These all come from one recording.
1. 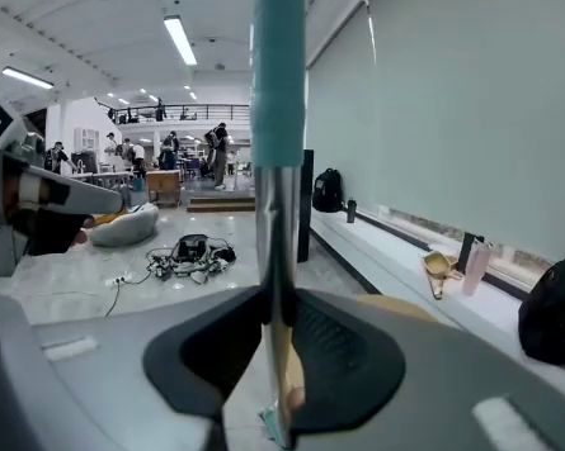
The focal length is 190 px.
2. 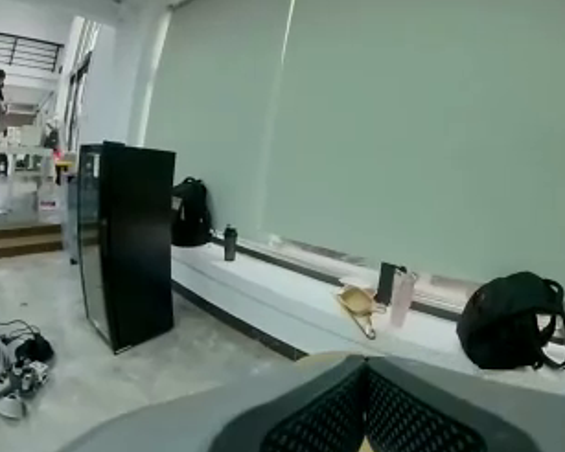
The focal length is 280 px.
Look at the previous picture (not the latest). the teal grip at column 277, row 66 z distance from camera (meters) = 0.07
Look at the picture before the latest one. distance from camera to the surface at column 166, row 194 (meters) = 3.60
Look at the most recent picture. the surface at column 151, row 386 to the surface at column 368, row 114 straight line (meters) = 1.64
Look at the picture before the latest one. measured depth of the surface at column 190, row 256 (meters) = 1.61
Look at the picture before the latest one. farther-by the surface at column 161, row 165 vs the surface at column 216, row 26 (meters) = 2.79
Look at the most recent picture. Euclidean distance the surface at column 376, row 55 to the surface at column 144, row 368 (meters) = 1.93
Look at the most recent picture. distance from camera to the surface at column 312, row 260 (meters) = 1.76
